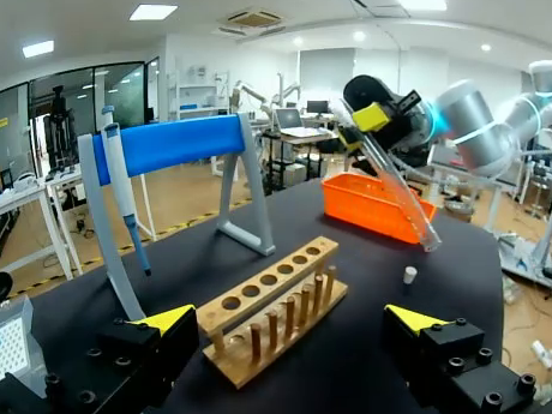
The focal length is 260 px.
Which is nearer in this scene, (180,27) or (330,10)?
(330,10)

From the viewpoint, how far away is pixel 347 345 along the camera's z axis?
0.299m

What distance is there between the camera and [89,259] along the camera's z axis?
1669 mm

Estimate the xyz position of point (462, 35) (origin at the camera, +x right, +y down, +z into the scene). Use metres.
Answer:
(2.722, -2.628, 2.367)

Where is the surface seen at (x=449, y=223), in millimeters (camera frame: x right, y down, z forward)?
(517, 46, 635)

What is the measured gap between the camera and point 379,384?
0.770 feet

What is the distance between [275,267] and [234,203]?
2.435 metres

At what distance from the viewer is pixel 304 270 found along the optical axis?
12.86 inches

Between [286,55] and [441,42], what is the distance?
3.794m

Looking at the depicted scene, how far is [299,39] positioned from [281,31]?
0.745 metres

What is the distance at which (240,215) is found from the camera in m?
0.671

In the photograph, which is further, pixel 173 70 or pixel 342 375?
pixel 173 70

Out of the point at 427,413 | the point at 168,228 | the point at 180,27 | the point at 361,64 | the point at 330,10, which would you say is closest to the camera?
the point at 427,413

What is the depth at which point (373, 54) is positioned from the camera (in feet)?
14.838

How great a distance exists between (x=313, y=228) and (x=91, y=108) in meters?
5.828

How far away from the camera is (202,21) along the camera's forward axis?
3.309 m

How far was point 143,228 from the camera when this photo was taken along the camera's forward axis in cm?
207.2

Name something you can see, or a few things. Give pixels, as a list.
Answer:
- tube [402,192]
- rack [270,305]
